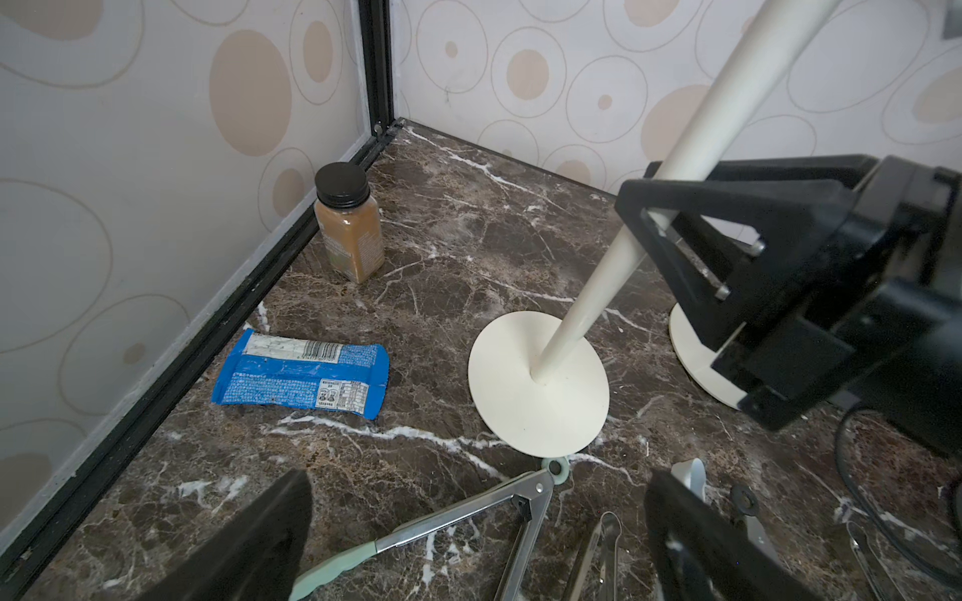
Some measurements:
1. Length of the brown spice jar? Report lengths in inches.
about 4.2 in
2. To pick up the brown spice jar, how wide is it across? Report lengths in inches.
about 2.1 in
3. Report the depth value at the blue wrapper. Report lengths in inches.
about 11.1 in
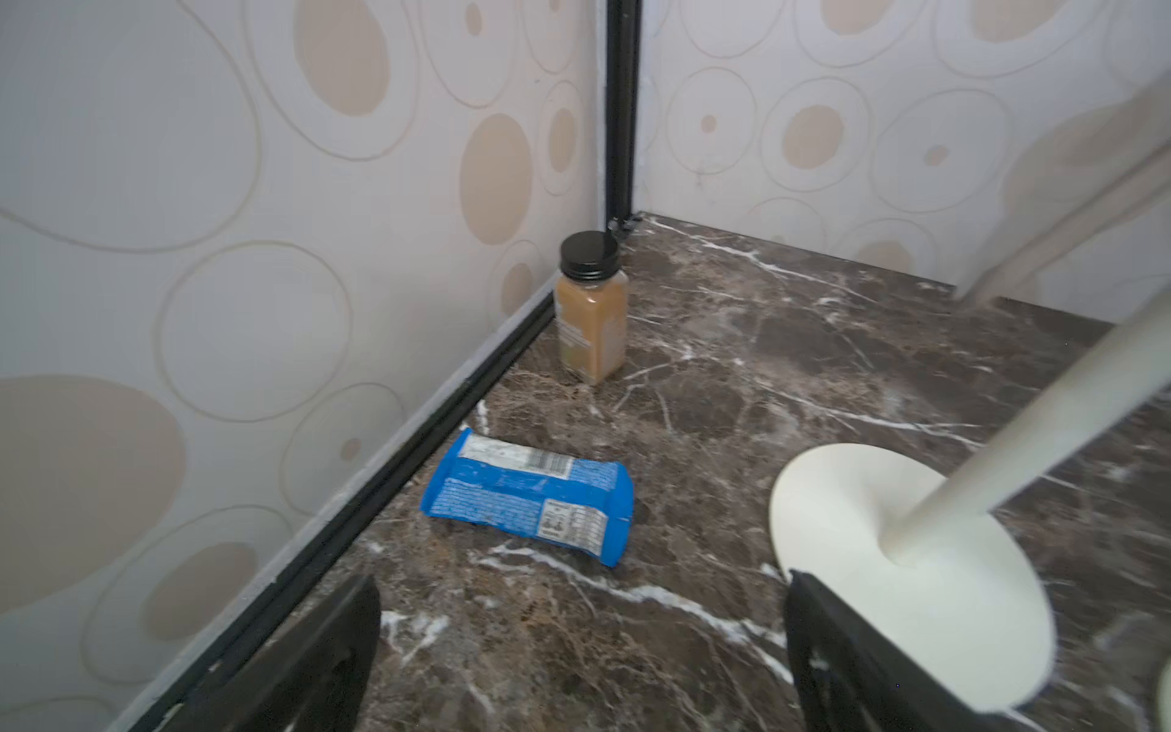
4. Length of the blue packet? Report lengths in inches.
about 5.3 in
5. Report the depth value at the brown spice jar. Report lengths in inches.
about 11.2 in
